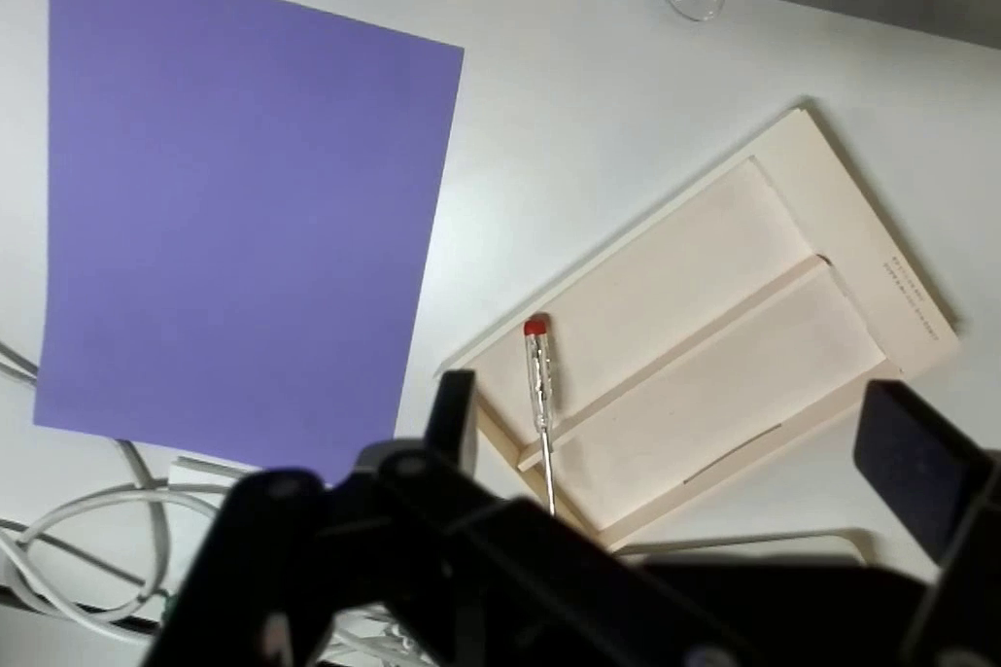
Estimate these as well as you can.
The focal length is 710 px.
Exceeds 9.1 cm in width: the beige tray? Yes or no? Yes.
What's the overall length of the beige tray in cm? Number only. 28.3
